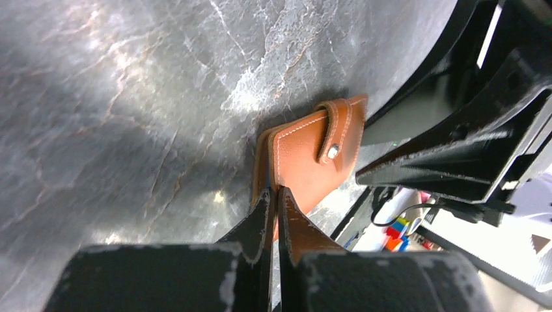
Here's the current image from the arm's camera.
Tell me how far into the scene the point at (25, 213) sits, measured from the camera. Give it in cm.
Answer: 7.5 cm, roughly.
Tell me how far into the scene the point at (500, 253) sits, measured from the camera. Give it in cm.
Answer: 353.3 cm, roughly.
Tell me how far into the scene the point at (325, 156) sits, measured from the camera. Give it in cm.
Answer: 17.1 cm, roughly.
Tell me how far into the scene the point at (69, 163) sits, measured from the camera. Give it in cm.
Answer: 7.8 cm, roughly.
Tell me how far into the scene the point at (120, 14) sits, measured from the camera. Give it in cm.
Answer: 7.1 cm, roughly.
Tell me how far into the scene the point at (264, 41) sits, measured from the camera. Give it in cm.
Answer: 11.3 cm, roughly.
